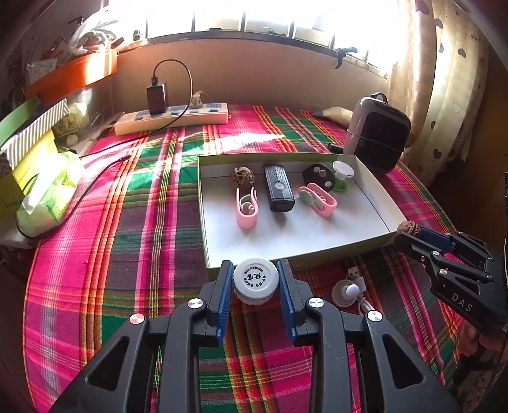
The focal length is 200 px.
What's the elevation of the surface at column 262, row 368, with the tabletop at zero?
around 0.000 m
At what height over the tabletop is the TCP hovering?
around 0.044 m
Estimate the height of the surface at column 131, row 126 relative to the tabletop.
around 0.015 m
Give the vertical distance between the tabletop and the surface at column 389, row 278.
around 0.000 m
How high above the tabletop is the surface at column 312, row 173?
around 0.021 m
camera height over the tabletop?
around 0.166 m
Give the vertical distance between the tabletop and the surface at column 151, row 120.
around 0.022 m
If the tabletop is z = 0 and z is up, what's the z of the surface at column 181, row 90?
around 0.034 m
